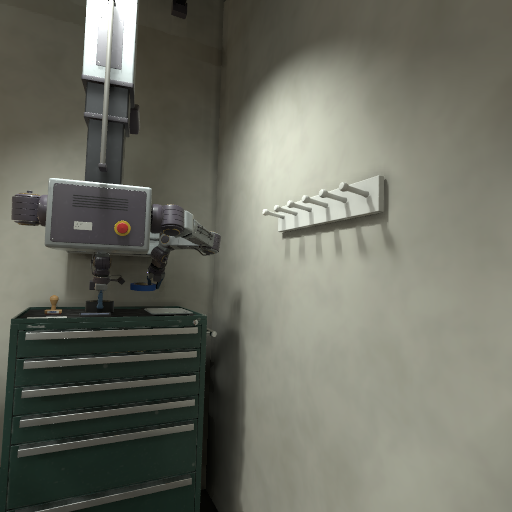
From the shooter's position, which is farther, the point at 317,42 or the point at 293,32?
the point at 293,32

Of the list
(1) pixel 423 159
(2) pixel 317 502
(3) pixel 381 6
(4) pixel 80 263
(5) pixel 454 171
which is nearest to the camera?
(5) pixel 454 171

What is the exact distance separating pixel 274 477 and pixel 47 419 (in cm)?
80.2

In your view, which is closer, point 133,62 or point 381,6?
point 381,6

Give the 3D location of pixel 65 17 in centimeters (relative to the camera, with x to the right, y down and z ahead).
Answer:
(-90.7, -113.6, 173.0)

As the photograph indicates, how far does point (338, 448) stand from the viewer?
3.254 ft

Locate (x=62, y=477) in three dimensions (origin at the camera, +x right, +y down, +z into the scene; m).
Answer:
(-0.665, 0.762, 1.249)

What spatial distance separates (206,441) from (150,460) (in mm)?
624

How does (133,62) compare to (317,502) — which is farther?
(133,62)

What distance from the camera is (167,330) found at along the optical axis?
4.561 ft

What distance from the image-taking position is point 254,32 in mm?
1667

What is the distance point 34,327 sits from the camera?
123.1cm

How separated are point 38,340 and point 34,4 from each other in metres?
1.540

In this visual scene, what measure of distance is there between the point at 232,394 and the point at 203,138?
1.342 meters

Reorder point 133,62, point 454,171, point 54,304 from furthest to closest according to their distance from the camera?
1. point 54,304
2. point 133,62
3. point 454,171

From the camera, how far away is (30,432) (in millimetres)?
1214

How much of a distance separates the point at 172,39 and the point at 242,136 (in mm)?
742

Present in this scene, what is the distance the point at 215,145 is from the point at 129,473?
63.03 inches

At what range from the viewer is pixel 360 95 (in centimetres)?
98.7

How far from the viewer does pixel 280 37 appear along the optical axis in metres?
1.431

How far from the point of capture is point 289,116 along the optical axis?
1.333 metres

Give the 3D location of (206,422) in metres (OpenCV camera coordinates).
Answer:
(-0.266, 0.894, 1.949)

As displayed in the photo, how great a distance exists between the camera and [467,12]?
2.348ft
